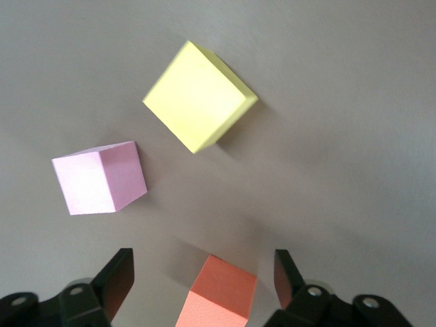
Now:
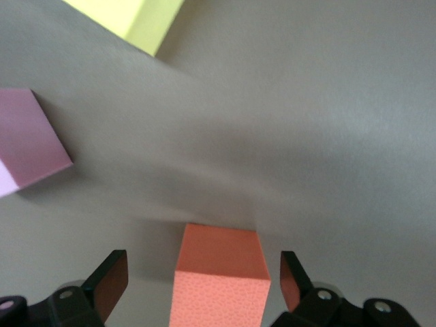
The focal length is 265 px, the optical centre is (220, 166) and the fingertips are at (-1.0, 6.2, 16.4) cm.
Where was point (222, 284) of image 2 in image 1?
[215, 309]
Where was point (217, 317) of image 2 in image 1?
out of view
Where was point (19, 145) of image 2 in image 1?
[121, 183]
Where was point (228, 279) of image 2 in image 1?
[220, 308]
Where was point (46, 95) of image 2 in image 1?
[143, 147]
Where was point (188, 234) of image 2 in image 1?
[207, 263]
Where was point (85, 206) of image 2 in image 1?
[148, 220]
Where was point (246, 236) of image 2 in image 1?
[248, 278]
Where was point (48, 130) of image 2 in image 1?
[138, 169]
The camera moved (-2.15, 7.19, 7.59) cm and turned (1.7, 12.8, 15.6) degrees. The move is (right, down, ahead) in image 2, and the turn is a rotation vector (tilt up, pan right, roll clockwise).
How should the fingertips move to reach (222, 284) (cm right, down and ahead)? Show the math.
Same point in image 1: (215, 309)
Lens distortion: small
Without the rotation = (215, 309) rotated by (-1.7, -12.8, -15.6) degrees = (196, 325)
Shift in y = 325 − 284 = 41 px
Pixels from centre = 325 − 166 = 159 px
Depth = (focal length × move down − pixels from centre × move ahead) ÷ shift = (265 × 7.19 − 159 × 7.59) ÷ 41 = (1905.35 − 1206.81) ÷ 41 = 698.54 ÷ 41 = 17.0 cm
Right of the camera = (x − centre x) × depth ÷ focal length = (222 − 220) × 17.0 ÷ 265 = 0.1 cm
Down from the camera = (y − centre y) × depth ÷ focal length = (284 − 166) × 17.0 ÷ 265 = 7.6 cm
From the fingertips = (right, down, depth) − fingertips = (0.1, 7.6, 17.0) − (-1.0, 6.2, 16.4) = (1.1, 1.4, 0.6) cm
Between the fingers? maybe
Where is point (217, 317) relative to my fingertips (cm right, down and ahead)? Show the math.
Same point in image 1: out of view, so can't triangulate
Estimated depth ≈ 17.1 cm
Right of the camera ≈ -0.2 cm
Down from the camera ≈ 9.9 cm
From the fingertips = (right, down, depth) − fingertips = (-0.2, 9.9, 17.1) − (-1.0, 6.2, 16.4) = (0.8, 3.7, 0.7) cm
Between the fingers? no
